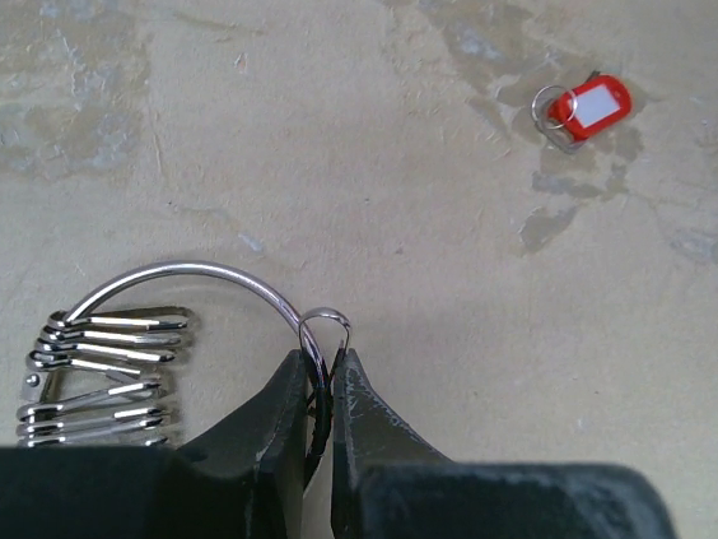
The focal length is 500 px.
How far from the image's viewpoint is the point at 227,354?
15.5 cm

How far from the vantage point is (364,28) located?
0.210 meters

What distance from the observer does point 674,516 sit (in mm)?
174

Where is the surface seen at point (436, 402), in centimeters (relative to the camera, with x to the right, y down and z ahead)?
(2.6, 4.5, 16.8)

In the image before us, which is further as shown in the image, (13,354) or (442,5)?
(442,5)

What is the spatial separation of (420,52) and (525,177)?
7.0cm

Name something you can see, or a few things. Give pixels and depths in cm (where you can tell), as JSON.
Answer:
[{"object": "keyring", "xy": [194, 272]}, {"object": "table", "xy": [321, 120], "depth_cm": 19.0}]

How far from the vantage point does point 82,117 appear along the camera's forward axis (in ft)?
0.547

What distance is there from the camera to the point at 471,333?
0.179 metres

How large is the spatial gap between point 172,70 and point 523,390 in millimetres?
173

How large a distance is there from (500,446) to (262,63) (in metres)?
0.166

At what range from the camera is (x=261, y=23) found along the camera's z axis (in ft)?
0.647

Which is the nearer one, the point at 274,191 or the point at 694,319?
the point at 274,191

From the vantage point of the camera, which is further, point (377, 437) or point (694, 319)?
point (694, 319)

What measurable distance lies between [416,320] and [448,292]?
17 mm

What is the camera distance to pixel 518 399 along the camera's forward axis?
17.6 cm

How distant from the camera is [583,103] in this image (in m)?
0.221

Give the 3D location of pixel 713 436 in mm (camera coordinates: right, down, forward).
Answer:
(138, 65, 192)
